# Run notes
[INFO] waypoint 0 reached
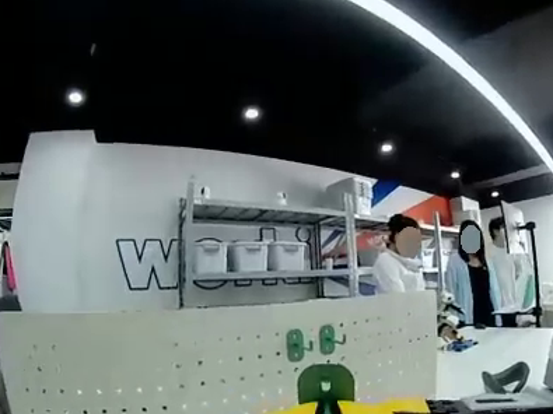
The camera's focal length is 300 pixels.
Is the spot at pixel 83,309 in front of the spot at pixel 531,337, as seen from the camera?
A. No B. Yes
A.

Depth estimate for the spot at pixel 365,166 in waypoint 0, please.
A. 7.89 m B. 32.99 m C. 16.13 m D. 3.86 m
D.

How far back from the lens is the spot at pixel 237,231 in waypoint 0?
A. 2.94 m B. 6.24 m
A.

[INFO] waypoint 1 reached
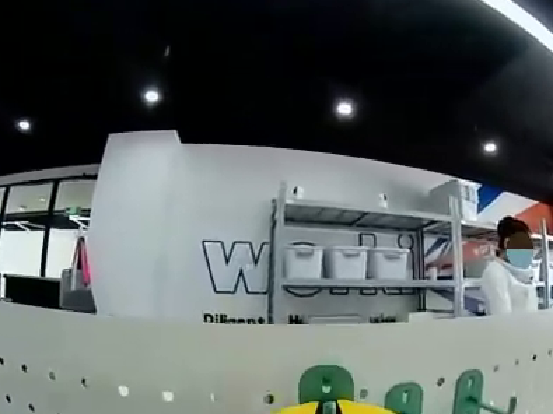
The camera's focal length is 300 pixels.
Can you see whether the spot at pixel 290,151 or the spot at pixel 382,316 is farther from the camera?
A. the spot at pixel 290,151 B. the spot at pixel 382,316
A.

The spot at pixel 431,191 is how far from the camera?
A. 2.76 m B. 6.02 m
A.

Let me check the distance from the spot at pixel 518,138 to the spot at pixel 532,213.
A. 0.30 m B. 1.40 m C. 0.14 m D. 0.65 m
B.

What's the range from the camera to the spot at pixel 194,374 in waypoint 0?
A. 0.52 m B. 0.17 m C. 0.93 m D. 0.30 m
D.

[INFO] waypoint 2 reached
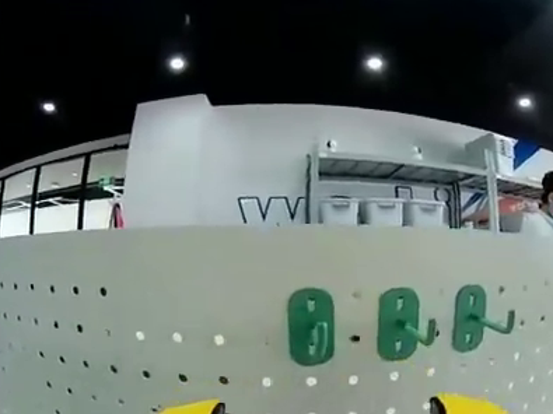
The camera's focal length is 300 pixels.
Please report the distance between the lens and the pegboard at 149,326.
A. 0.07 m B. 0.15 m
B.

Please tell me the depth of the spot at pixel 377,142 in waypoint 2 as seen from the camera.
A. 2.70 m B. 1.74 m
A.

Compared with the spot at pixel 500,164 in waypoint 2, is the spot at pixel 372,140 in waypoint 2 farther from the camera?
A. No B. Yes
B.

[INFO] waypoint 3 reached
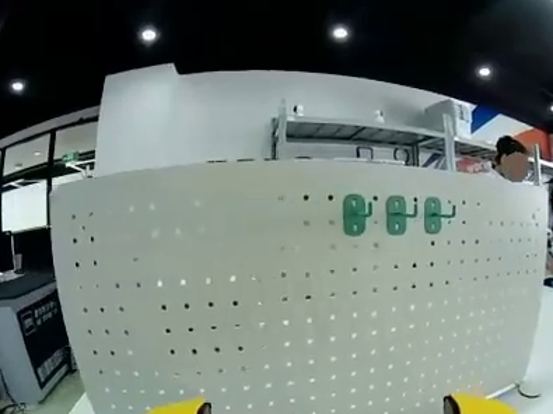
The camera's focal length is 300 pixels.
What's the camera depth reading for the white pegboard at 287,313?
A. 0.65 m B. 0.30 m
B.

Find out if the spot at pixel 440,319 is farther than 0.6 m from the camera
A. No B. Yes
A.

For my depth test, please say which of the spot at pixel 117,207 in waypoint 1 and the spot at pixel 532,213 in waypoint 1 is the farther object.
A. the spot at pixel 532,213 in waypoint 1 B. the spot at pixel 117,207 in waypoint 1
A.

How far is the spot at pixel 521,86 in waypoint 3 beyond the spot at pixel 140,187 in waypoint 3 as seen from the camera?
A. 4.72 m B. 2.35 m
B.

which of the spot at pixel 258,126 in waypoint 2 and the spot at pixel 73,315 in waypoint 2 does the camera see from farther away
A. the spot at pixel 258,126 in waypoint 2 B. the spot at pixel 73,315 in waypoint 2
A.

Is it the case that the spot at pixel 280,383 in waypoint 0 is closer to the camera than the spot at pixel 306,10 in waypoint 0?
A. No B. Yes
B.

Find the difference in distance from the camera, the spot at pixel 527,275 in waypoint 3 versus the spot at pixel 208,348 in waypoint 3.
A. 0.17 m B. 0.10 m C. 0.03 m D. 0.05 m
D.

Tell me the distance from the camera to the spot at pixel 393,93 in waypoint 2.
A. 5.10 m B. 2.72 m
B.

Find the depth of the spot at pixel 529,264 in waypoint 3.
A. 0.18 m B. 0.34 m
B.

